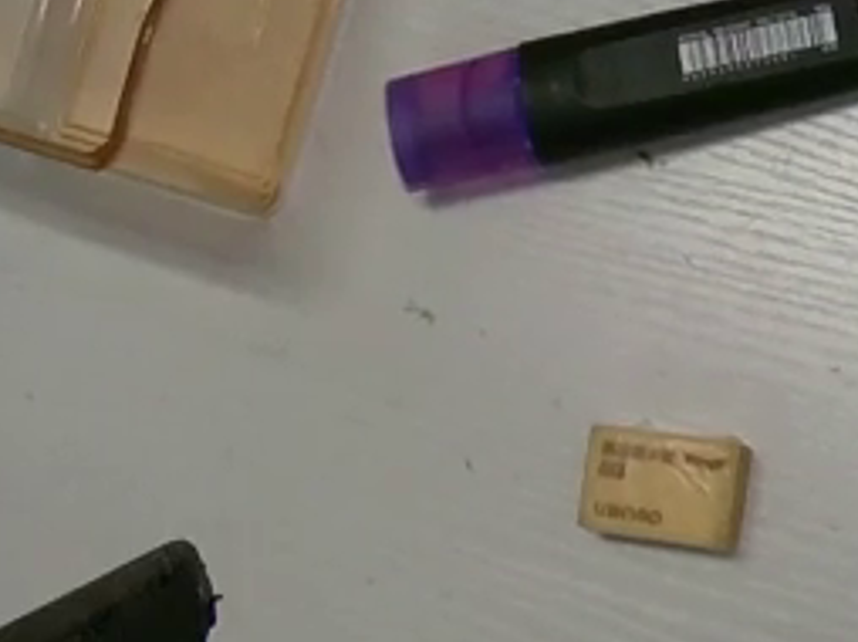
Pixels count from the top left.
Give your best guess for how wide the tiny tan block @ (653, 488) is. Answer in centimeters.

The tiny tan block @ (653, 488): about 2.2 cm.

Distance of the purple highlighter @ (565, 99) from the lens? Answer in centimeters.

The depth is 28.1 cm.

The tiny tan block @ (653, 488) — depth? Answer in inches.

Around 10.8 in.

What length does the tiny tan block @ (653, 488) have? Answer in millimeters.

close to 34 mm

